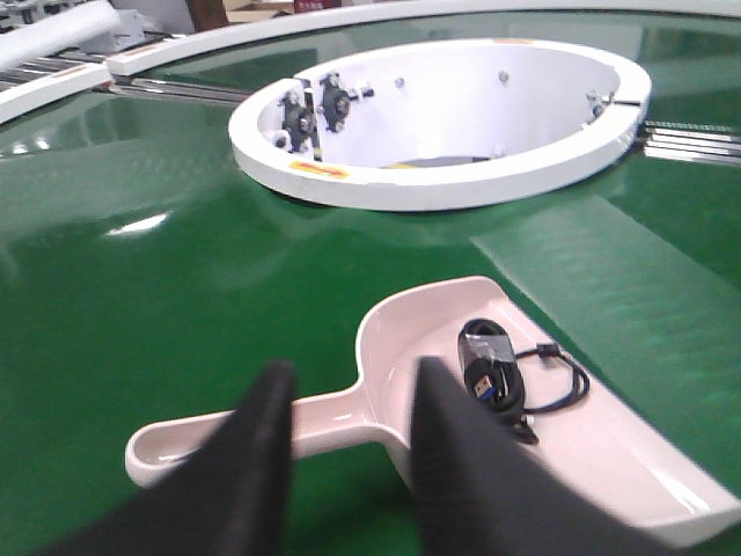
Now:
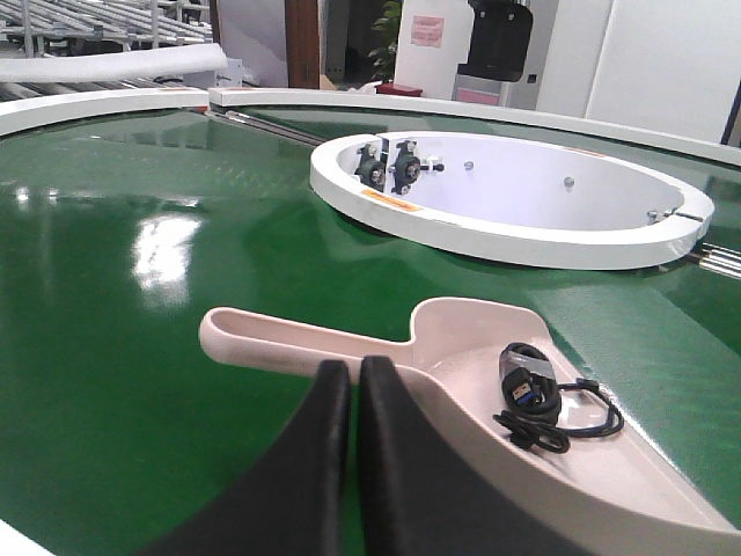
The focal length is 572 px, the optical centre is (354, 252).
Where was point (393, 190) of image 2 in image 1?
[327, 129]
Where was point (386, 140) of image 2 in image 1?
[306, 81]
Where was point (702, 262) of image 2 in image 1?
[646, 147]
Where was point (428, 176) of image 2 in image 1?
[360, 105]
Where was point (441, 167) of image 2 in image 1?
[371, 92]
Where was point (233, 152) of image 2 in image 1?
[147, 136]
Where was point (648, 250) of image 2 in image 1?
[592, 157]
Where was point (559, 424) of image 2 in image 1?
[527, 400]
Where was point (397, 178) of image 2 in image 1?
[328, 117]
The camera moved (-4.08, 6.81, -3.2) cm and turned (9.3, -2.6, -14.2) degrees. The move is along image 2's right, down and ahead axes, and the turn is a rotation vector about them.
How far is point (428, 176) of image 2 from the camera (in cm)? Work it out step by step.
Same point in image 1: (360, 105)
Lens distortion: small
Without the rotation = (360, 105) rotated by (-9.3, 2.6, 14.2) degrees = (409, 209)
Disparity in y = 209 − 176 = 33 px
Pixels from centre = 209 − 252 = -43 px
Depth = (focal length × move down − pixels from centre × move ahead) ÷ disparity = (572 × 6.81 − (-43) × (-3.2)) ÷ 33 = (3895.32 − 137.6) ÷ 33 = 3757.72 ÷ 33 = 113.9 cm
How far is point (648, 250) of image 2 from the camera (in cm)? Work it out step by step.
Same point in image 1: (592, 157)
Lens distortion: small
Without the rotation = (592, 157) rotated by (-9.3, 2.6, 14.2) degrees = (626, 314)
Disparity in y = 314 − 250 = 64 px
Pixels from centre = 314 − 252 = 62 px
Depth = (focal length × move down − pixels from centre × move ahead) ÷ disparity = (572 × 6.81 − 62 × (-3.2)) ÷ 64 = (3895.32 − (-198.4)) ÷ 64 = 4093.72 ÷ 64 = 64.0 cm
